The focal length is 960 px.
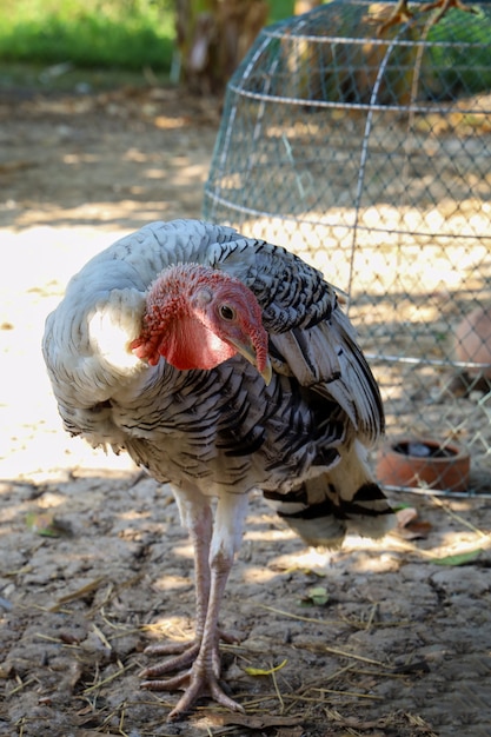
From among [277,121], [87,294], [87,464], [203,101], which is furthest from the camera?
[203,101]

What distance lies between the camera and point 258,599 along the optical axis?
13.9 ft

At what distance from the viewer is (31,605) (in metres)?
4.13

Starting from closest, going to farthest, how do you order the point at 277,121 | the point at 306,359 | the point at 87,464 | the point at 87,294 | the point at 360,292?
the point at 87,294 → the point at 306,359 → the point at 87,464 → the point at 360,292 → the point at 277,121

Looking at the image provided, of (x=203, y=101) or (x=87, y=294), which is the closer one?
(x=87, y=294)

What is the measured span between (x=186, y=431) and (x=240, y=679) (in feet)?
3.76

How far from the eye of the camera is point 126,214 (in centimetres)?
984

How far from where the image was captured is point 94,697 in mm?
3578

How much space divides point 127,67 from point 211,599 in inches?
692

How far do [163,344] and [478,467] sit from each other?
2978mm

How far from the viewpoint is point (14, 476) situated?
511 centimetres

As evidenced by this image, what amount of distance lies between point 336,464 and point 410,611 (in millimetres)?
832

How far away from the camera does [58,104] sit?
51.4 ft

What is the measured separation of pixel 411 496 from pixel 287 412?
1801mm

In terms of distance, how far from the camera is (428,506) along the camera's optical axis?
497 centimetres

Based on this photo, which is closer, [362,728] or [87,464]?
[362,728]

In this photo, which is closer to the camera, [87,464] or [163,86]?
[87,464]

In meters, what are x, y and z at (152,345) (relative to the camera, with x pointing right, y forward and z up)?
(-0.27, 2.84, 0.07)

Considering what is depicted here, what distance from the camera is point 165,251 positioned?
10.5 feet

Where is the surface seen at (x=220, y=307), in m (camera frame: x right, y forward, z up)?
(-0.07, 2.75, 0.17)

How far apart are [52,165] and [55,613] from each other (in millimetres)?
8699

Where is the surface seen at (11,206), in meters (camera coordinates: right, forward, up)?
(-2.42, 9.96, 1.67)

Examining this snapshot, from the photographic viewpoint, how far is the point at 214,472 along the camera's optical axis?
3.47 meters
